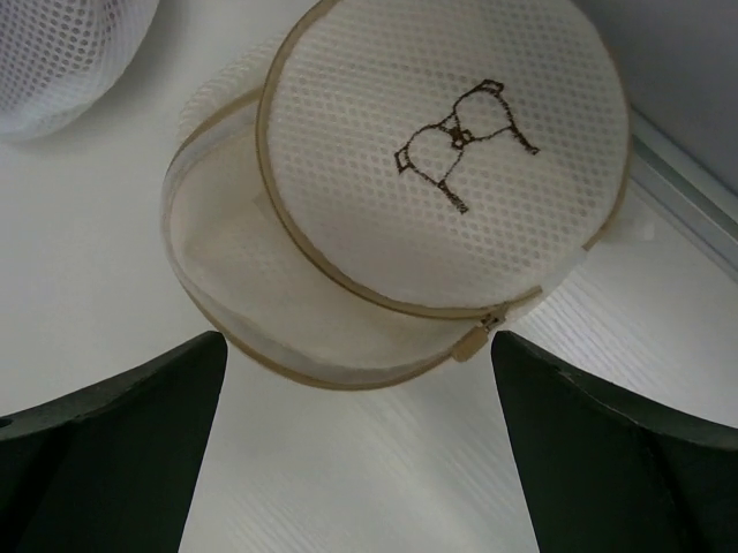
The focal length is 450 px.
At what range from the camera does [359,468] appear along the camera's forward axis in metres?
0.226

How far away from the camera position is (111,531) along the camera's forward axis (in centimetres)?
8.3

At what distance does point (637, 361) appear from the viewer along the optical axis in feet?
0.663

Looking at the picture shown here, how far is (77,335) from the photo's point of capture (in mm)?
257

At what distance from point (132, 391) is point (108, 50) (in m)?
0.193

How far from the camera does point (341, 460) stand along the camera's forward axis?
0.228 metres

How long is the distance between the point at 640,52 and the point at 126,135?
261 millimetres

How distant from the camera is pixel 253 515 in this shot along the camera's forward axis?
9.32 inches

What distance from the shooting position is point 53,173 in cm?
26.1

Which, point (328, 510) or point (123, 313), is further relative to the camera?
point (123, 313)

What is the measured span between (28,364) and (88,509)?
24.3cm

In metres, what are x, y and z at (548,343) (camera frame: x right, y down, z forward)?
(0.083, 0.030, 0.209)

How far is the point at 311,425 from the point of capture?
23.1 centimetres

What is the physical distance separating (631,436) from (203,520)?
0.783 ft

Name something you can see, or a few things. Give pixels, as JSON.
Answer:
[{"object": "laundry bag", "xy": [438, 149]}]

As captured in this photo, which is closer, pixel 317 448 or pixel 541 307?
pixel 541 307

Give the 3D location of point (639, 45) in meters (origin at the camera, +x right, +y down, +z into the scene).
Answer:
(0.116, -0.100, 0.191)

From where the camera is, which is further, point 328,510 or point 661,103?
point 328,510
